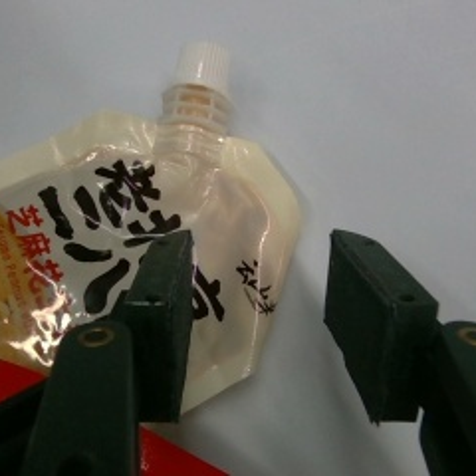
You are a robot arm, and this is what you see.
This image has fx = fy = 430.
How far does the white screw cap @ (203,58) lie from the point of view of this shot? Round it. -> 0.13 meters.
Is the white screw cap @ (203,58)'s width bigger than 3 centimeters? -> No.
